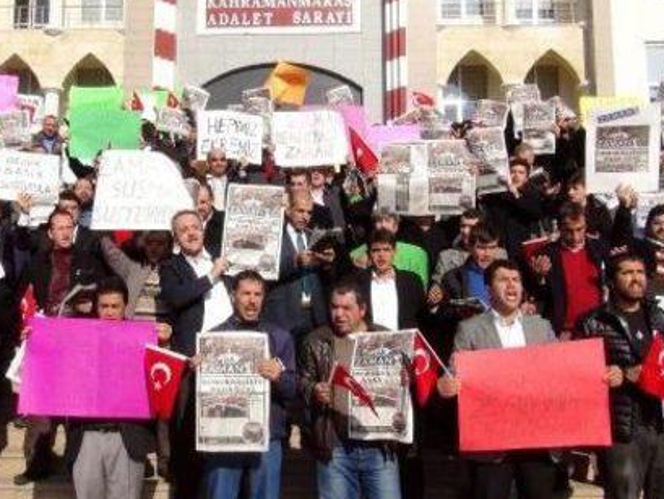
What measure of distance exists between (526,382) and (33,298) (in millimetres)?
3723

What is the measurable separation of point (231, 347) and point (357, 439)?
36.3 inches

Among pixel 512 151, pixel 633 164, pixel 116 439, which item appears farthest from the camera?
pixel 512 151

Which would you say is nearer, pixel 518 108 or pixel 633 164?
pixel 633 164

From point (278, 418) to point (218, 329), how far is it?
0.65 m

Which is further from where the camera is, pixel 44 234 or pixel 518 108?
pixel 518 108

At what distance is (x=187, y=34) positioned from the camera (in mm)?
21421

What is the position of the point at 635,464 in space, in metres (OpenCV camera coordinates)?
(1.79, 1.27, 5.39)

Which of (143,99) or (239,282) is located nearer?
(239,282)

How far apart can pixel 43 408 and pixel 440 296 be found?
9.41 ft

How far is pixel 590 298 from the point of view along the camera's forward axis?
262 inches

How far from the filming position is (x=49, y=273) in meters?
6.88

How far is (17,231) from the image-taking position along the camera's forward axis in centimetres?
793

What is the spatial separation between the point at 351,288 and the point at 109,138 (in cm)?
575

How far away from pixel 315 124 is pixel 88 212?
2.54m

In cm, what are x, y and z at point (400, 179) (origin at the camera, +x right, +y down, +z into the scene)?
(60, -62, 798)

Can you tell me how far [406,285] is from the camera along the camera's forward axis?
636 centimetres

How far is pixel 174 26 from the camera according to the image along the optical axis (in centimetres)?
2120

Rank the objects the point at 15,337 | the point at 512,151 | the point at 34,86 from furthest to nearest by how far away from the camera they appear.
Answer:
1. the point at 34,86
2. the point at 512,151
3. the point at 15,337

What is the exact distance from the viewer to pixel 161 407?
516cm

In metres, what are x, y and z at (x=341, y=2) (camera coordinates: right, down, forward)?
(0.22, -5.90, 21.47)

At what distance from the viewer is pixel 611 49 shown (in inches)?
882

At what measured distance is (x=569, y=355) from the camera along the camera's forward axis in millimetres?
5333
